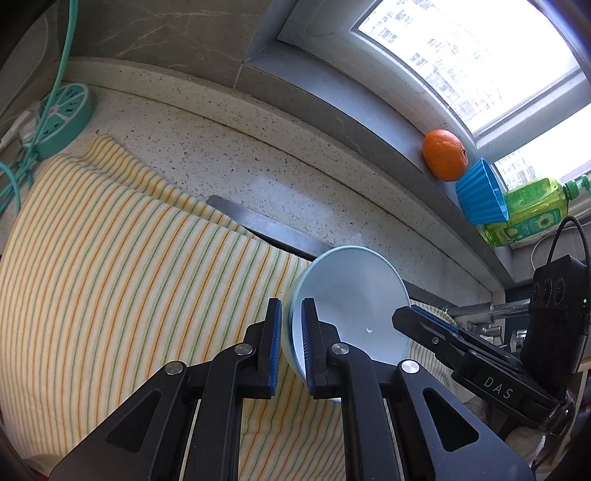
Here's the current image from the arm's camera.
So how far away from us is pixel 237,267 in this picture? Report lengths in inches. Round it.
Approximately 7 in
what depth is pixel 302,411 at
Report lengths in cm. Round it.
Approximately 16 cm
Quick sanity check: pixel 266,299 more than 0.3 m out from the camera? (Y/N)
N
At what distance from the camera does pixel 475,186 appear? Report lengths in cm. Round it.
Approximately 25 cm
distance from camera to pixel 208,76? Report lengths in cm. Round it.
Approximately 19 cm
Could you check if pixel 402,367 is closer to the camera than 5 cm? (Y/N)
N
